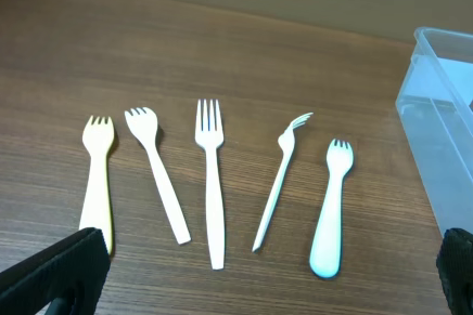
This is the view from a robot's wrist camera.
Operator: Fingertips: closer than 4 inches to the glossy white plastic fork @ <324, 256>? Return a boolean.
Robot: false
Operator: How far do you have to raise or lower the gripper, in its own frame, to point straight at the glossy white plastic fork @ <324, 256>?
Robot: down by 5.2 inches
